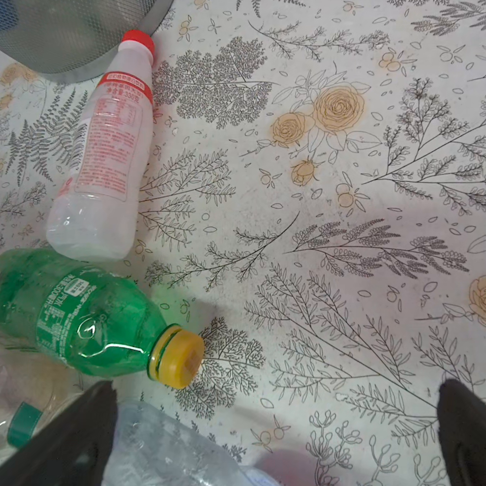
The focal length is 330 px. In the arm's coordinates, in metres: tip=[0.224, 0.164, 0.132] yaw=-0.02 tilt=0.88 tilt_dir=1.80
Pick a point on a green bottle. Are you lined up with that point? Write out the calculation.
Green bottle: pixel (77, 319)
Where the gripper would land if lowered straight down: (332, 374)
Offset right in the picture ≈ -0.141 m
Offset up in the picture ≈ 0.030 m
Picture right, in the arm's axes = (cos(yaw), sin(yaw)) = (cos(-0.02), sin(-0.02)) = (1.000, -0.020)
Picture up, in the arm's axes = (-sin(yaw), cos(yaw)) = (0.020, 1.000)
Move = offset right · picture right + offset up · picture up = -0.141 · (1.000, -0.020) + 0.030 · (0.020, 1.000) = (-0.140, 0.033) m
Goal = tip + move = (0.224, 0.164) + (-0.140, 0.033) = (0.084, 0.197) m
Distance to move = √((-0.140)² + 0.033²) = 0.144 m
Lined up (within 0.02 m)? 0.144 ≥ 0.02, so no
